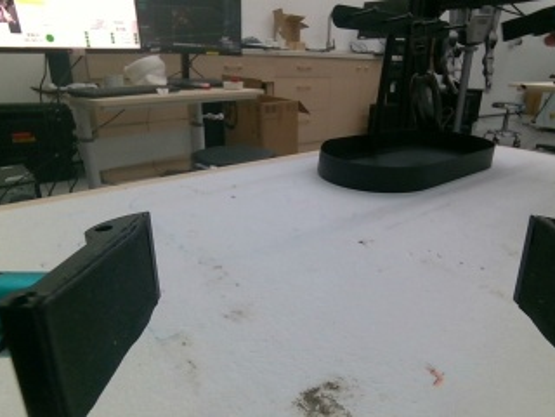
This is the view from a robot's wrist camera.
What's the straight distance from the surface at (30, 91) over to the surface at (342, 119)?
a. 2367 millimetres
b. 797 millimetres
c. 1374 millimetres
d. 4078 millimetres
a. 2367 millimetres
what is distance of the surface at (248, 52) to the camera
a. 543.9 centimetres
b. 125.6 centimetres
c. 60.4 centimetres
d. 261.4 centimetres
d. 261.4 centimetres
